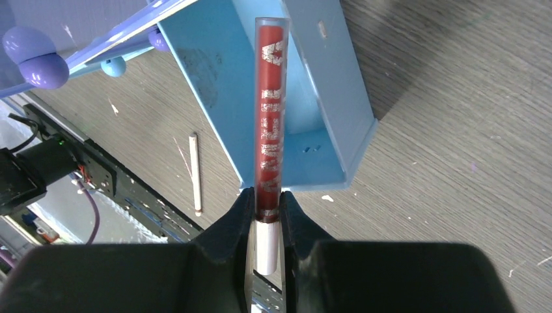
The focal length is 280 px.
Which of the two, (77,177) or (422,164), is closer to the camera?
(422,164)

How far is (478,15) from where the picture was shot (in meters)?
0.140

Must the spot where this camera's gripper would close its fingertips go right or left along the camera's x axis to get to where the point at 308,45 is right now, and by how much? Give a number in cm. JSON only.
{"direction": "right", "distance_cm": 1.9}

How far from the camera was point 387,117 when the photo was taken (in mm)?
189

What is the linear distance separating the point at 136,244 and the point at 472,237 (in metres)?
0.242

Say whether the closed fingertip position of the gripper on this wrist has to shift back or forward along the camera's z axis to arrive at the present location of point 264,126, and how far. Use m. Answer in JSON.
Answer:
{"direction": "back", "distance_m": 0.032}

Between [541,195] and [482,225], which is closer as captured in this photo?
[541,195]

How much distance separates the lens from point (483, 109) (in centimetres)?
16.0

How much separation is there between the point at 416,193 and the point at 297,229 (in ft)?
0.513

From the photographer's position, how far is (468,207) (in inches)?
7.68

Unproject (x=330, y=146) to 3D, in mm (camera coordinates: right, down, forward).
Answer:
(37, -9, 180)

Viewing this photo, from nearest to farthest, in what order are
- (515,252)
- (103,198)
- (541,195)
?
(541,195), (515,252), (103,198)

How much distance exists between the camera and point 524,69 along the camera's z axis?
0.142 m

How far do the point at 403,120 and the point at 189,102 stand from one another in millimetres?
192

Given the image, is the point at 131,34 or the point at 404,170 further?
the point at 404,170

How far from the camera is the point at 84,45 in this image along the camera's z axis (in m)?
0.146

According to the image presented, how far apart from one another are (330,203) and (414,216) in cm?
7.0

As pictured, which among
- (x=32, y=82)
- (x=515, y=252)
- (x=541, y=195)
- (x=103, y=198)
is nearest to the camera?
(x=32, y=82)

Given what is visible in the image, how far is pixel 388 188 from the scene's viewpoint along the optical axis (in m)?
0.218

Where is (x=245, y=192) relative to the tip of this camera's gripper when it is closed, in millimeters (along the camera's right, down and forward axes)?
(-10, -3, -14)

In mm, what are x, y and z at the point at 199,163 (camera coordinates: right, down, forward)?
(-83, 4, 321)

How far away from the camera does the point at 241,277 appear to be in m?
0.069

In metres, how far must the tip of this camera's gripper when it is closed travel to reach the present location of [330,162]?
0.043

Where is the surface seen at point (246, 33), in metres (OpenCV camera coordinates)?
(-0.019, -0.090, 0.200)

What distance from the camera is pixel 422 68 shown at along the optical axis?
0.538ft

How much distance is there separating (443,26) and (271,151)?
0.384ft

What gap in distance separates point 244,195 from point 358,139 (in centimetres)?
7.5
